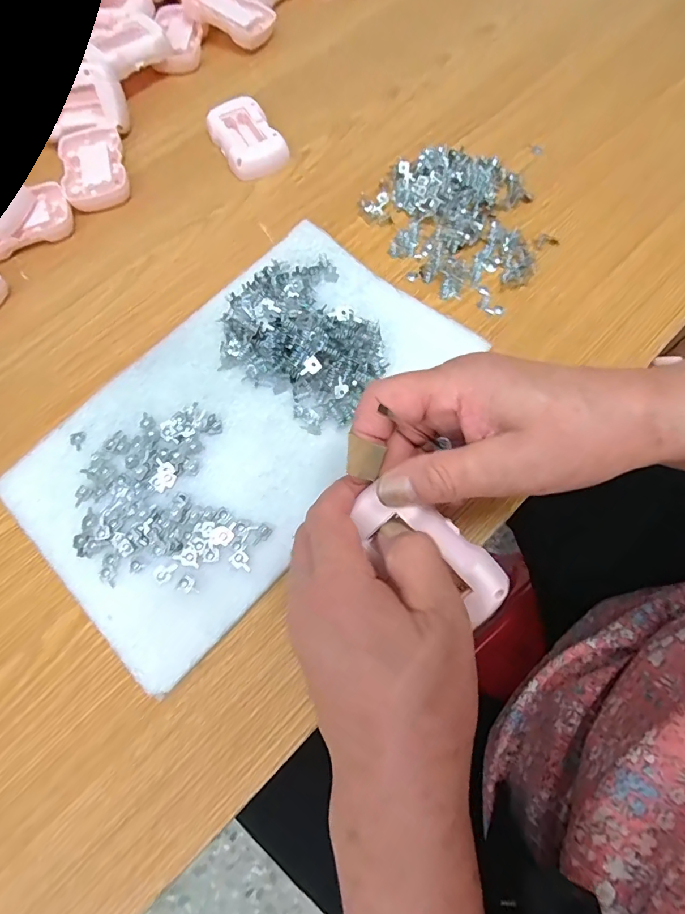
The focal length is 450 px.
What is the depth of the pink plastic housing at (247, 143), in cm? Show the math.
Edges: (224, 102), (270, 174)
Real span ≈ 7.7 cm
Span in pixels = √((270 - 224)² + (174 - 102)²) = 85 px
Distance from the camera = focal length · real span / span in pixels = 450 · 7.7 / 85 = 40.8 cm
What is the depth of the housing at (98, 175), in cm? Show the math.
Edges: (92, 128), (92, 213)
Real span ≈ 7.6 cm
Span in pixels = 213 - 128 = 85 px
Distance from the camera = focal length · real span / span in pixels = 450 · 7.6 / 85 = 40.2 cm
